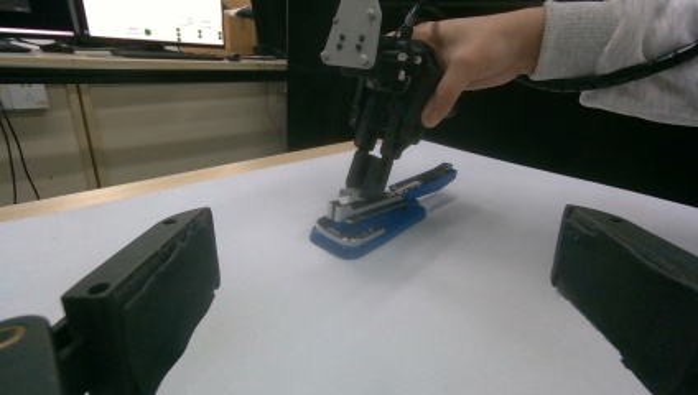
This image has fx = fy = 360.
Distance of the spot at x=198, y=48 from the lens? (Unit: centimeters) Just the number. 174.7
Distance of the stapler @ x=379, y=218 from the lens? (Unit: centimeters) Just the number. 34.4
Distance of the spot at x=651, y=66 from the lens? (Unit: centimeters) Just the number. 28.5
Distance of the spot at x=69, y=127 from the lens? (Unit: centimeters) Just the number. 125.0
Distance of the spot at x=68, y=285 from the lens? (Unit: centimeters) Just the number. 25.3
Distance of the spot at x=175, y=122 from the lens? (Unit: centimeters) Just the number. 150.1
